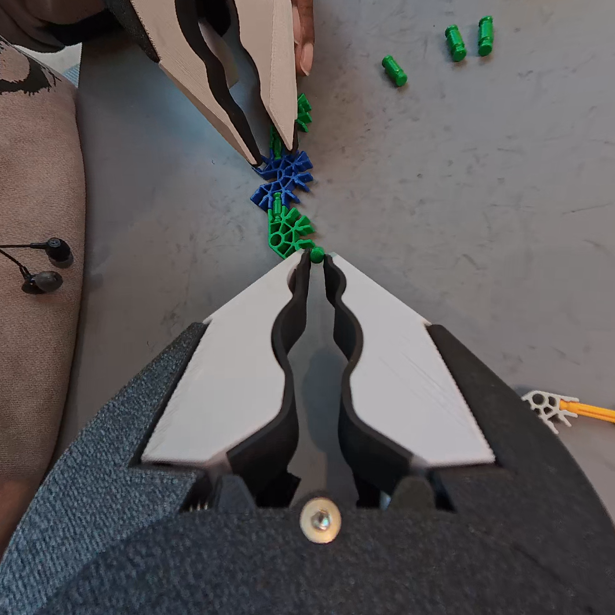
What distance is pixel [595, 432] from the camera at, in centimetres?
11.7 cm
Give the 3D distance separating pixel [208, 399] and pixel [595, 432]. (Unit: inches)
5.0 in
